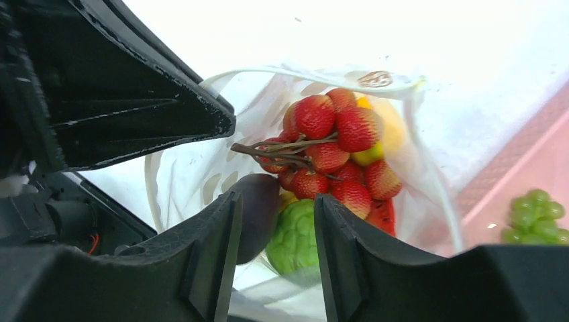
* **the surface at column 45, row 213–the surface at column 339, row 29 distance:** 41.6 cm.
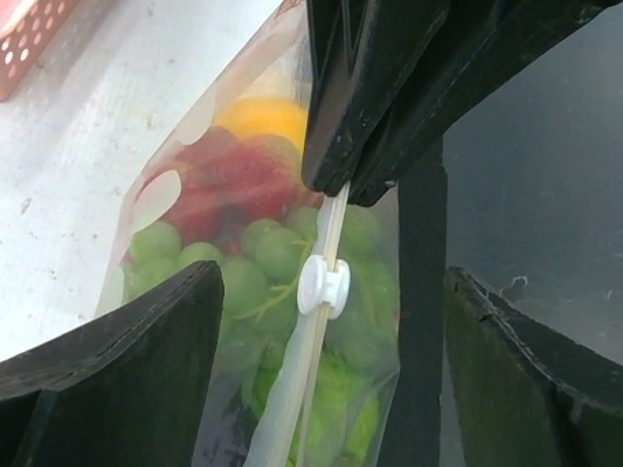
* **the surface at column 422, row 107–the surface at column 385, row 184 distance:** 2.7 cm.
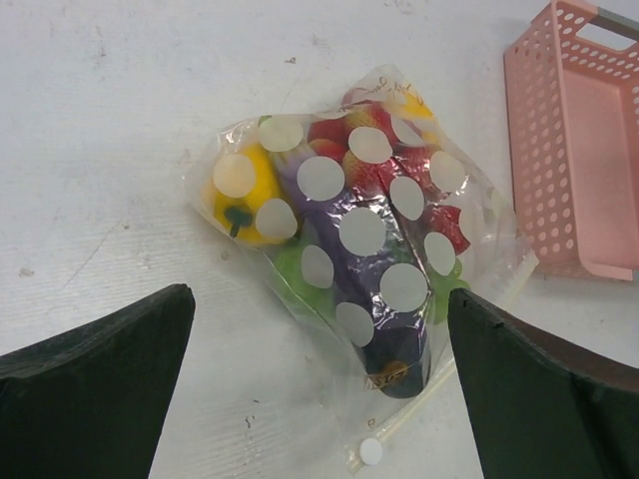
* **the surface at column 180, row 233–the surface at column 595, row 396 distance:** 32.2 cm.
